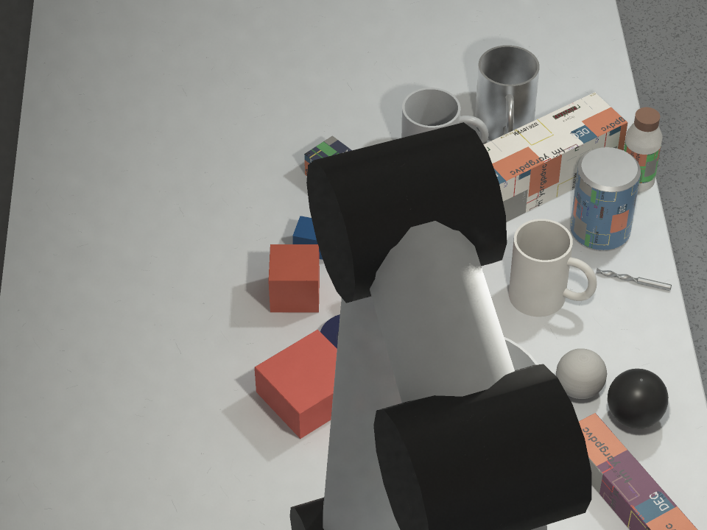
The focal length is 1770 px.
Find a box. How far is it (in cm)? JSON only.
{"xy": [551, 152], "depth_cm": 214.5}
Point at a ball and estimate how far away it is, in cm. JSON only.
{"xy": [638, 398], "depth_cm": 191.6}
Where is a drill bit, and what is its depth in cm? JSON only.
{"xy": [638, 280], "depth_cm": 210.0}
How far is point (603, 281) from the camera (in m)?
2.108
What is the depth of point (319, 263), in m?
2.129
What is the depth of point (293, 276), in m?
2.039
